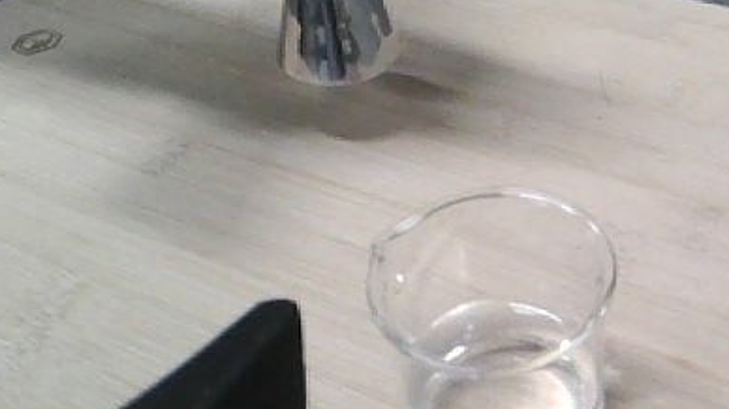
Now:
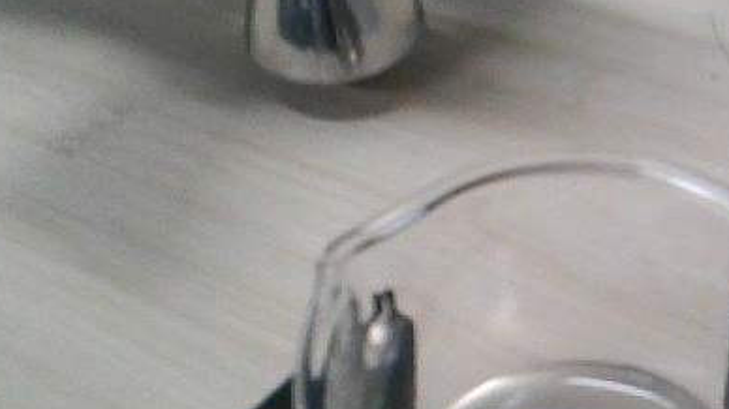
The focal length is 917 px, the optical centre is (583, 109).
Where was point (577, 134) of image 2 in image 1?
[504, 156]
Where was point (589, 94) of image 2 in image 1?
[513, 130]
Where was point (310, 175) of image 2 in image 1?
[325, 185]
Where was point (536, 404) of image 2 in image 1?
[473, 304]
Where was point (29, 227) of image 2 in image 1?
[137, 222]
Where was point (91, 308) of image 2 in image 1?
[188, 269]
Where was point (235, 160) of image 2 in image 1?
[273, 177]
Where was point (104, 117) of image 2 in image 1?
[177, 150]
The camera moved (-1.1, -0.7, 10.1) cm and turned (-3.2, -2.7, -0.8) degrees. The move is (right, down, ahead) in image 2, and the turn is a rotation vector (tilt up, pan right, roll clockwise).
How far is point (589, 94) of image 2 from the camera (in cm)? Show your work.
Same point in image 1: (513, 130)
Lens distortion: small
Corrected for the turn = (513, 130) rotated by (3.2, 2.7, 0.8) degrees = (556, 78)
Disparity in x = 556 - 589 = -33 px
Pixels from centre = 556 - 583 = -27 px
Depth = (focal length · move right - pixels from centre · move ahead) / disparity = (917 · (-1.1) - (-27) · 10.1) / (-33) = (-1008.7 - (-272.7)) / (-33) = -736 / (-33) = 22.3 cm
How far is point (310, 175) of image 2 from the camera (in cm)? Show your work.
Same point in image 1: (325, 185)
Lens distortion: small
Corrected for the turn = (325, 185) rotated by (3.2, 2.7, 0.8) degrees = (371, 130)
Disparity in x = 371 - 310 = 61 px
Pixels from centre = 371 - 583 = -212 px
Depth = (focal length · move right - pixels from centre · move ahead) / disparity = (917 · (-1.1) - (-212) · 10.1) / 61 = (-1008.7 - (-2141.2)) / 61 = 1132.5 / 61 = 18.6 cm
